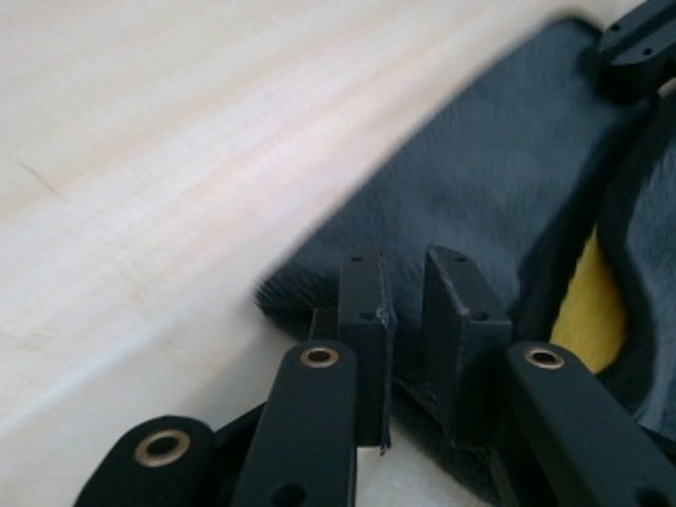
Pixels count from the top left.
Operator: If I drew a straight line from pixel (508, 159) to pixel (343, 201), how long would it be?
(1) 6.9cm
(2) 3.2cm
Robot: 1
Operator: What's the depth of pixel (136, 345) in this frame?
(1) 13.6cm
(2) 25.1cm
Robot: 1
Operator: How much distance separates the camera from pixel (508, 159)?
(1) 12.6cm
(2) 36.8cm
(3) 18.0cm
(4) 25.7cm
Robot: 3
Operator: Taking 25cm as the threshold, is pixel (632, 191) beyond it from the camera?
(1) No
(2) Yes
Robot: 1
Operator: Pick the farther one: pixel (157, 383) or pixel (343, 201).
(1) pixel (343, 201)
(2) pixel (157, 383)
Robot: 1
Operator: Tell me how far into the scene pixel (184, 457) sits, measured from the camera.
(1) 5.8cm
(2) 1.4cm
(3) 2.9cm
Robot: 1
